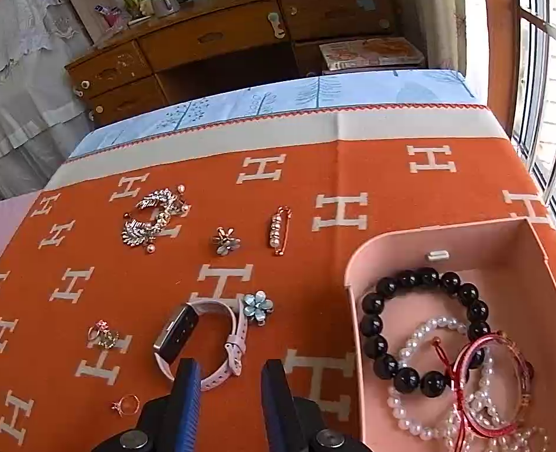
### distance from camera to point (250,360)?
23 centimeters

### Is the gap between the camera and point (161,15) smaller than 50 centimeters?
no

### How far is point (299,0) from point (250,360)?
105 centimeters

